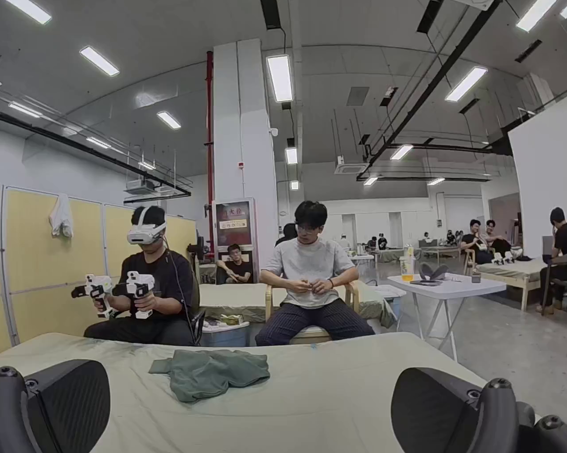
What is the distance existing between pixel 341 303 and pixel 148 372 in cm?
108.3

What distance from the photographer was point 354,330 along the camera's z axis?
3.905ft

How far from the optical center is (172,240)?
3003 mm

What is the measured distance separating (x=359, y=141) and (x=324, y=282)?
31.485 feet

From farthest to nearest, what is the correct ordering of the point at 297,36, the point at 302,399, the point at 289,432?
1. the point at 297,36
2. the point at 302,399
3. the point at 289,432

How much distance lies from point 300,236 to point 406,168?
9.745m

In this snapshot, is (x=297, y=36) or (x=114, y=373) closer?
(x=114, y=373)

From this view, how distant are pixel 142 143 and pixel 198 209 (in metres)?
3.474

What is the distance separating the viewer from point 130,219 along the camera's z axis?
224.5 centimetres

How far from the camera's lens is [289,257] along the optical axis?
5.472ft

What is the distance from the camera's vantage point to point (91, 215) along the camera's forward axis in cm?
169.0

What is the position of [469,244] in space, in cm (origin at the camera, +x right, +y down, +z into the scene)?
(342.6, 24.8, 385.3)

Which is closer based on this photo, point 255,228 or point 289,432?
point 289,432

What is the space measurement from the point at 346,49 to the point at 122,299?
20.503 feet

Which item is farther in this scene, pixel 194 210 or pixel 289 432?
pixel 194 210

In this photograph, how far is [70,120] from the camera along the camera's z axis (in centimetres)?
533.6

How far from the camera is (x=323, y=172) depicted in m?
9.890

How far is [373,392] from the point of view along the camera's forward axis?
0.611 m

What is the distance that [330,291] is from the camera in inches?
58.26

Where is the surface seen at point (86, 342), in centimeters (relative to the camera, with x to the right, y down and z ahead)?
(-98.9, 58.2, 91.4)

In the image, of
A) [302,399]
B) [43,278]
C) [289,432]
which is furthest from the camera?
[43,278]

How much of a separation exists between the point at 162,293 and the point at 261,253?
2956 millimetres

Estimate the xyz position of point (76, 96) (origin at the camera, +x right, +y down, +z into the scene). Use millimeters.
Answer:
(-5413, -3763, 4681)
